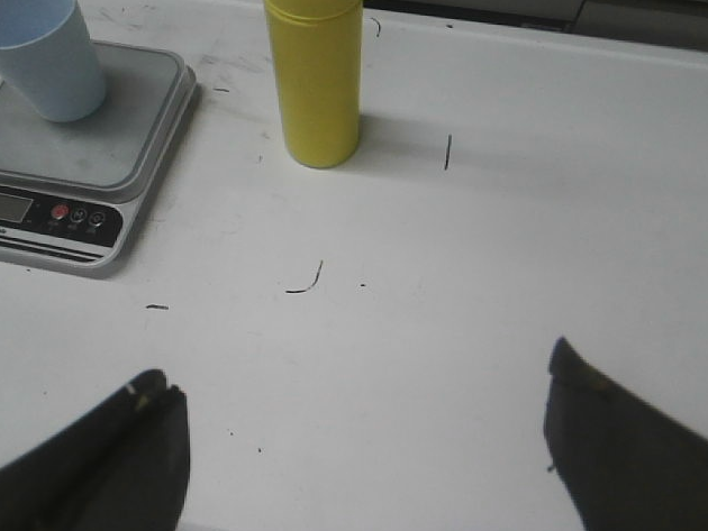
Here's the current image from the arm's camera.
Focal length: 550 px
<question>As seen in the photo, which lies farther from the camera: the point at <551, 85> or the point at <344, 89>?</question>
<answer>My answer is the point at <551, 85>.</answer>
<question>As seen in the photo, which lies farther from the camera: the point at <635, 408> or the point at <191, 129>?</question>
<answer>My answer is the point at <191, 129>.</answer>
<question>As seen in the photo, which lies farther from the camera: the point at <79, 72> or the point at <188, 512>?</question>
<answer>My answer is the point at <79, 72>.</answer>
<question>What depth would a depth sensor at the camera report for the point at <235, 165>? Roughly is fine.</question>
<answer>Roughly 460 mm from the viewpoint.</answer>
